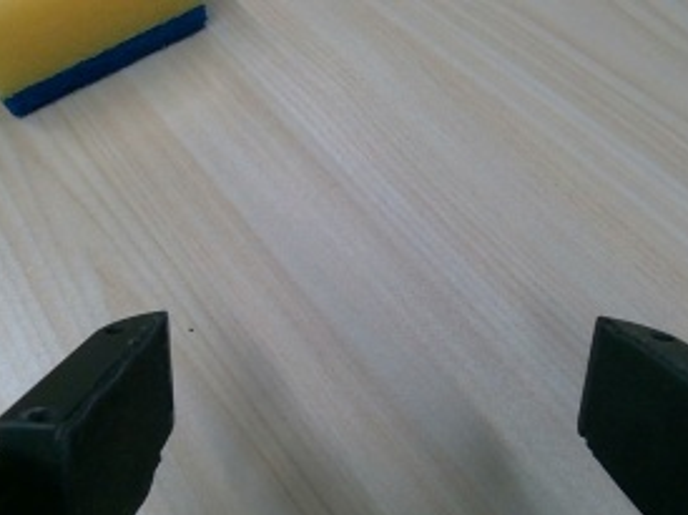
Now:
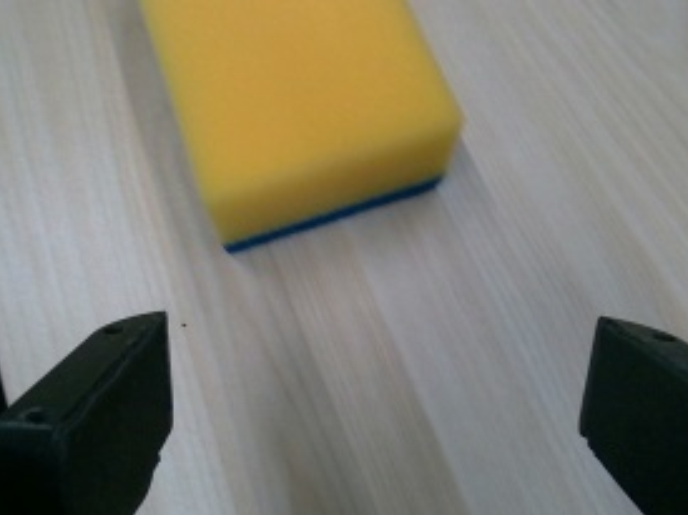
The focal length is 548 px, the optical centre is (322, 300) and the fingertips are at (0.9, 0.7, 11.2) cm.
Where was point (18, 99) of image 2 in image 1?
out of view
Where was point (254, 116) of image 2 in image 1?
out of view
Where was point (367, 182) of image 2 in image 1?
[123, 7]
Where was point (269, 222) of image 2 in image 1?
[39, 64]
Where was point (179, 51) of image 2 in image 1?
out of view
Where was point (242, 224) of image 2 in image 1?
[10, 69]
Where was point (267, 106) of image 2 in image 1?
out of view
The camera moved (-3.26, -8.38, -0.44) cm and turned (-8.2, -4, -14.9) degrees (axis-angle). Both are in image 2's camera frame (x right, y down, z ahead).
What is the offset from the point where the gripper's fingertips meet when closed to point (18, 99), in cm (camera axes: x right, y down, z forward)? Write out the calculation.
In image 1: out of view, so can't triangulate
Depth ~ 17.8 cm
Right of the camera = (x - centre x) * depth / focal length = (18 - 322) * 17.8 / 548 = -9.9 cm
Down from the camera = (y - centre y) * depth / focal length = (99 - 300) * 17.8 / 548 = -6.5 cm
From the fingertips = (right, down, depth) - fingertips = (-9.9, -6.5, 17.8) - (0.9, 0.7, 11.2) = (-10.8, -7.2, 6.6) cm
Would closing now pinch that exact spot? no
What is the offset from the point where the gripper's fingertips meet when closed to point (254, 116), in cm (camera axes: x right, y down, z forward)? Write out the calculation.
In image 1: out of view, so can't triangulate
Depth ~ 13.7 cm
Right of the camera = (x - centre x) * depth / focal length = (254 - 322) * 13.7 / 548 = -1.7 cm
Down from the camera = (y - centre y) * depth / focal length = (116 - 300) * 13.7 / 548 = -4.6 cm
From the fingertips = (right, down, depth) - fingertips = (-1.7, -4.6, 13.7) - (0.9, 0.7, 11.2) = (-2.6, -5.3, 2.5) cm
Would closing now pinch that exact spot? no
